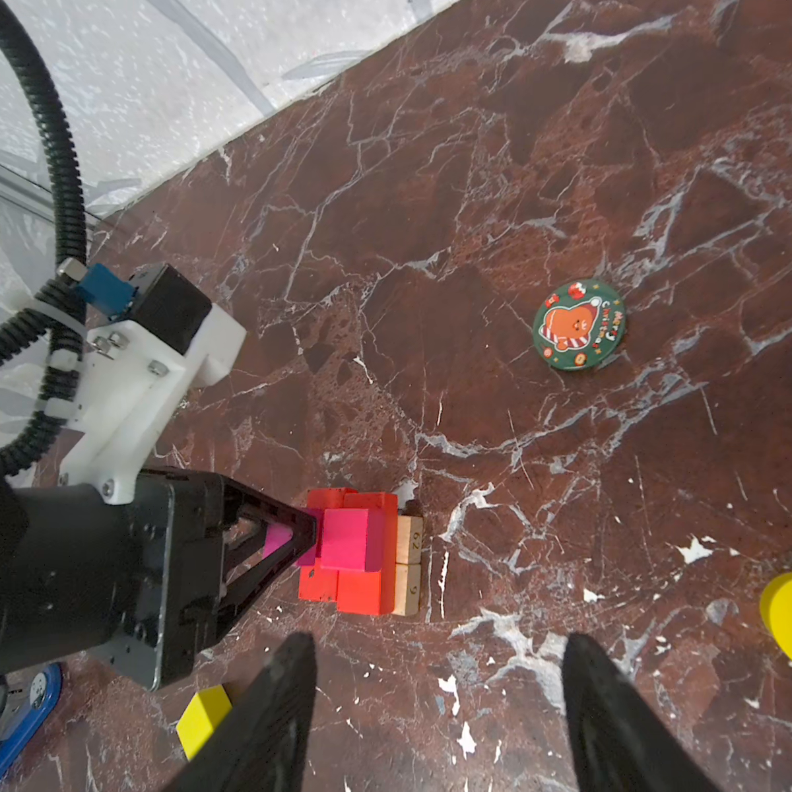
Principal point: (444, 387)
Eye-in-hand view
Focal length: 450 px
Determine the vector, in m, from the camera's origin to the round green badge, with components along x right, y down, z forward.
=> (0.079, -0.038, 0.240)
